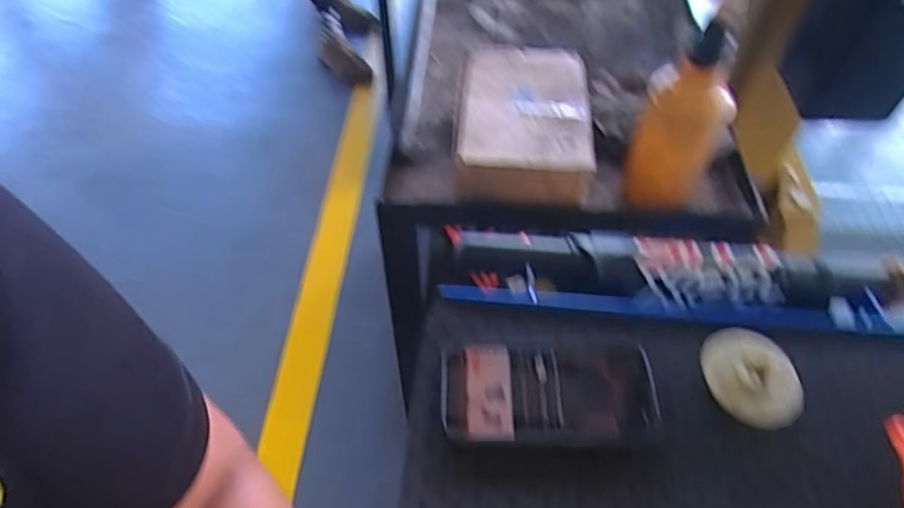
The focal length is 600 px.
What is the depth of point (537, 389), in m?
0.414
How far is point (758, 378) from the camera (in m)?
0.413
